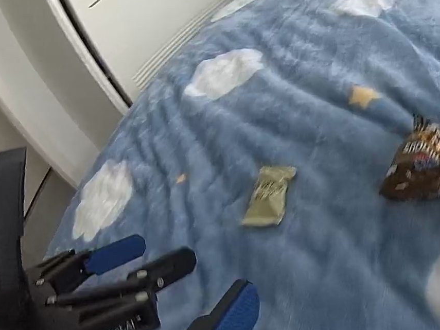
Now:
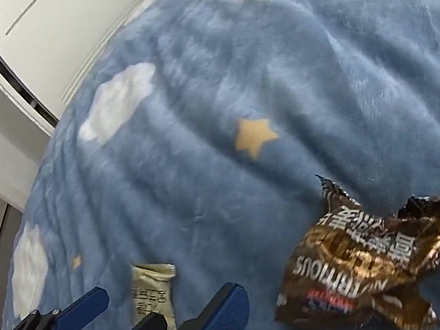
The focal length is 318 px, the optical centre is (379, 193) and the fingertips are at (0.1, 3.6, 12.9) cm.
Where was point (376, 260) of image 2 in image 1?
out of view
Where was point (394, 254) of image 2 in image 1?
out of view
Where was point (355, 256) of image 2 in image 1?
out of view
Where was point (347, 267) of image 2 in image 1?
[436, 149]
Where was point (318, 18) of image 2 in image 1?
[402, 33]
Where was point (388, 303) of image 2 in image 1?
out of view
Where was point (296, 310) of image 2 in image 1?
[401, 176]
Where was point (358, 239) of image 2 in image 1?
out of view
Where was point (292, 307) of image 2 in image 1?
[398, 174]
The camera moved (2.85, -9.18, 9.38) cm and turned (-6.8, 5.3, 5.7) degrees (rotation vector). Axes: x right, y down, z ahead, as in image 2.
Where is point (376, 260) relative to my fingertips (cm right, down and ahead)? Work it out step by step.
Same point in image 1: out of view, so can't triangulate
Depth ≈ 12.8 cm
Right of the camera = (x − centre x) × depth / focal length = (376 − 379) × 12.8 / 318 = -0.1 cm
Down from the camera = (y − centre y) × depth / focal length = (260 − 193) × 12.8 / 318 = 2.7 cm
Offset = (right, down, depth) − fingertips = (-0.1, 2.7, 12.8) − (0.1, 3.6, 12.9) = (-0.2, -0.9, -0.1) cm
If I closed now, would that point be between the fingertips? yes
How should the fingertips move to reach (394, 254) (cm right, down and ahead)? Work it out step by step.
Same point in image 1: out of view, so can't triangulate
Depth ≈ 13.1 cm
Right of the camera = (x − centre x) × depth / focal length = (394 − 379) × 13.1 / 318 = 0.6 cm
Down from the camera = (y − centre y) × depth / focal length = (254 − 193) × 13.1 / 318 = 2.5 cm
Offset = (right, down, depth) − fingertips = (0.6, 2.5, 13.1) − (0.1, 3.6, 12.9) = (0.5, -1.1, 0.2) cm
If I closed now, would that point be between the fingertips? maybe
